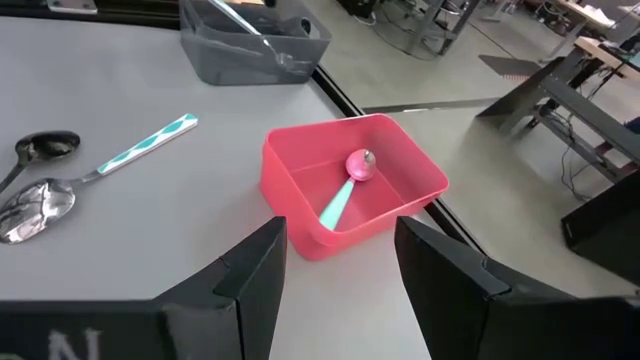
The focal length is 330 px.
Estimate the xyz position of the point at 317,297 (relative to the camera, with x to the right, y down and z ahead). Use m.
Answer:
(-0.001, 0.108, 0.290)

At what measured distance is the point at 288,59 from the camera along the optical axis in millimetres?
461

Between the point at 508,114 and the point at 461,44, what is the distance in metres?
1.459

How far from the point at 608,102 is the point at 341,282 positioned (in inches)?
158.05

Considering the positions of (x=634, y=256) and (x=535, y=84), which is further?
(x=535, y=84)

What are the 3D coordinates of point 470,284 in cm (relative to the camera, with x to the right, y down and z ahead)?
(3.1, 2.2, 6.7)

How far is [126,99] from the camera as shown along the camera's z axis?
0.365 metres

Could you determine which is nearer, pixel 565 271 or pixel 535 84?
pixel 565 271

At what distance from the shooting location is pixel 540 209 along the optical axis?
2181 mm

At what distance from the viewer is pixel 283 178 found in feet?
0.961

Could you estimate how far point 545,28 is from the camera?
5.457 m

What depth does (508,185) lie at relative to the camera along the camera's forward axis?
2.234 metres

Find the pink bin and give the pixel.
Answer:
(299, 190)

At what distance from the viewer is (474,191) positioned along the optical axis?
6.710 feet

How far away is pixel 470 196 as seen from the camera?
2000 mm

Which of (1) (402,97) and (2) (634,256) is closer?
(2) (634,256)

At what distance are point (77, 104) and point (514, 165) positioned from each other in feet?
9.027

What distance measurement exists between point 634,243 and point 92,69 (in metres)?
2.561
